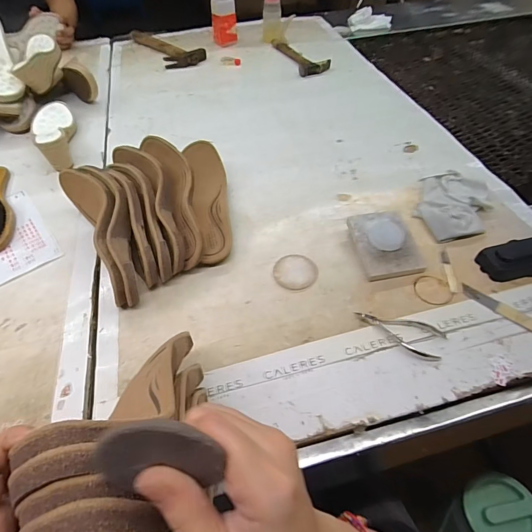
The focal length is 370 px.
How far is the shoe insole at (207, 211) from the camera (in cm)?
56.0
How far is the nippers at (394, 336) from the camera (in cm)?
42.6
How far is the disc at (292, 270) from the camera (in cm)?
50.0
